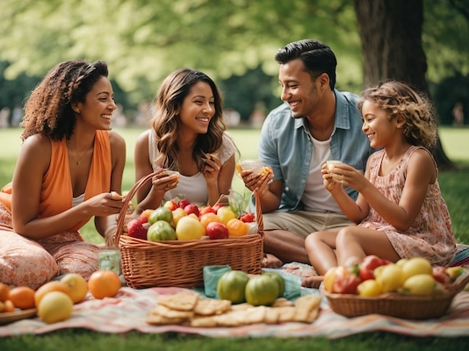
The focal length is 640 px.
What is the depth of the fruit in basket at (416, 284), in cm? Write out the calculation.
Endpoints: (403, 283), (435, 284)
Actual span ~ 19.4 cm
Span in the image = sqrt((435 - 403)**2 + (284 - 283)**2) = 32 px
Distance = focal length * actual span / span in the image = 640 * 19.4 / 32 = 388.0 cm
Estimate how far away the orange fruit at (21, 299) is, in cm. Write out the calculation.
Endpoints: (7, 297), (34, 297)
Actual span ~ 17.3 cm
Span in the image = 34 - 7 = 27 px
Distance = focal length * actual span / span in the image = 640 * 17.3 / 27 = 410.1 cm
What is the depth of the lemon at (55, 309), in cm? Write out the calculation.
Endpoints: (37, 306), (73, 306)
Actual span ~ 22.2 cm
Span in the image = 73 - 37 = 36 px
Distance = focal length * actual span / span in the image = 640 * 22.2 / 36 = 394.7 cm
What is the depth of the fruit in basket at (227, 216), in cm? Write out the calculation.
Endpoints: (220, 207), (229, 221)
Actual span ~ 12.6 cm
Span in the image = sqrt((229 - 220)**2 + (221 - 207)**2) = 17 px
Distance = focal length * actual span / span in the image = 640 * 12.6 / 17 = 474.4 cm
